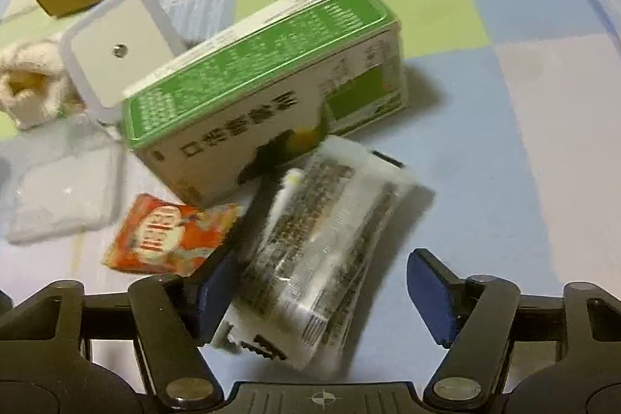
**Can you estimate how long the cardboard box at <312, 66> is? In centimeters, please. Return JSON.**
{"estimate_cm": 11}

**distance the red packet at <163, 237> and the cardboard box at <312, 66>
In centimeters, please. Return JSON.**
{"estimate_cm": 9}

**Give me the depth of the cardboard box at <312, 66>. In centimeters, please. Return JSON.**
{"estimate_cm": 17}

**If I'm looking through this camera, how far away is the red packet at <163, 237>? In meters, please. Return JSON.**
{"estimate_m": 0.18}

